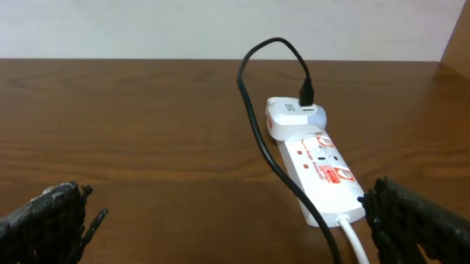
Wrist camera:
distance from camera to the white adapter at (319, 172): 29.9 cm
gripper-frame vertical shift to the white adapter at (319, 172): 11.8 cm down
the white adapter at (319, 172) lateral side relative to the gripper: Right
